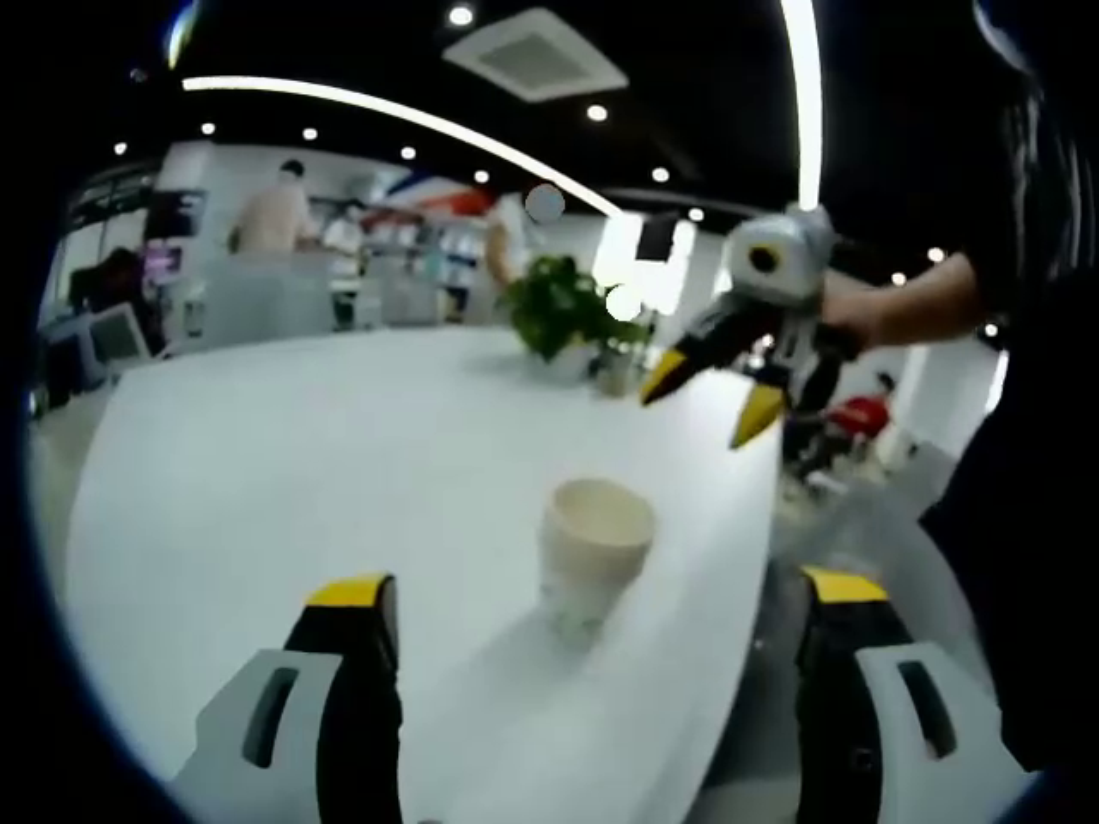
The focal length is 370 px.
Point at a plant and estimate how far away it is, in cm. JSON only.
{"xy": [555, 304], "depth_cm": 78.1}
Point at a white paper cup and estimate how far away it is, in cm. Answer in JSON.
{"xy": [596, 524], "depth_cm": 24.1}
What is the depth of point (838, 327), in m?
0.246
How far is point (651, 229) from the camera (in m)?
2.179
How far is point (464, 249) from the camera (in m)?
5.123
